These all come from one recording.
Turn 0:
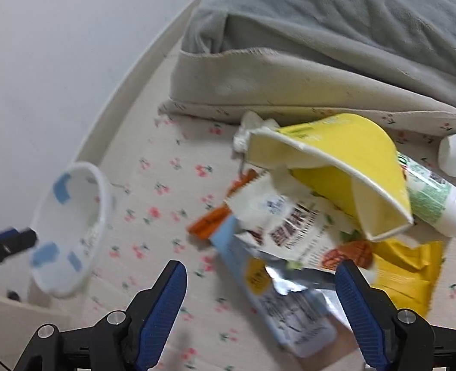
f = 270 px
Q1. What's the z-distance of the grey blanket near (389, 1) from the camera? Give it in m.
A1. 0.141m.

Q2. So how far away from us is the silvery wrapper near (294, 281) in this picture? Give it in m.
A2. 0.137m.

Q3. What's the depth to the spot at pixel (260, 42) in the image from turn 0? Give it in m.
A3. 0.187m.

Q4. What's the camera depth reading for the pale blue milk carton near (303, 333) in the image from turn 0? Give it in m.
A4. 0.130m.

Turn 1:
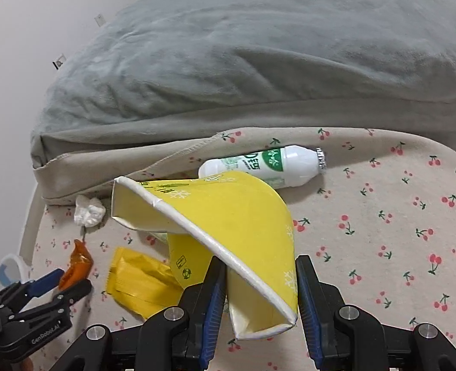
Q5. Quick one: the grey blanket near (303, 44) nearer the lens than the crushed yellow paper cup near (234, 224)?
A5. Nope.

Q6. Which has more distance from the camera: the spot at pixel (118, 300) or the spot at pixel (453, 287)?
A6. The spot at pixel (118, 300).

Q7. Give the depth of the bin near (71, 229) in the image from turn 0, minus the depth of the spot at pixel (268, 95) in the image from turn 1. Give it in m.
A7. 0.161m.

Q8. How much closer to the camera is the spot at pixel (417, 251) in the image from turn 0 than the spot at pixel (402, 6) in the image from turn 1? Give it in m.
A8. 0.078m.

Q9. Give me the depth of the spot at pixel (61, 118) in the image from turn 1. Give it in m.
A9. 0.255m.

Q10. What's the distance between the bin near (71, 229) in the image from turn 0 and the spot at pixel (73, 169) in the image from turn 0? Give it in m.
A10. 0.118m.

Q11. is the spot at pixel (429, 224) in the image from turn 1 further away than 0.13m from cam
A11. Yep.

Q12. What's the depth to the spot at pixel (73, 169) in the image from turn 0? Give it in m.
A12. 0.338m.

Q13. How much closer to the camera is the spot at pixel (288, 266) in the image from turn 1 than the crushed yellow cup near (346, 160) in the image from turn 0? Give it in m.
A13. 0.027m.

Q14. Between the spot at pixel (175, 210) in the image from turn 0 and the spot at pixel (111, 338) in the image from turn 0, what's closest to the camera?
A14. The spot at pixel (111, 338) in the image from turn 0.

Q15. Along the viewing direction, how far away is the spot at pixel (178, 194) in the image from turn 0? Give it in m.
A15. 0.247m.

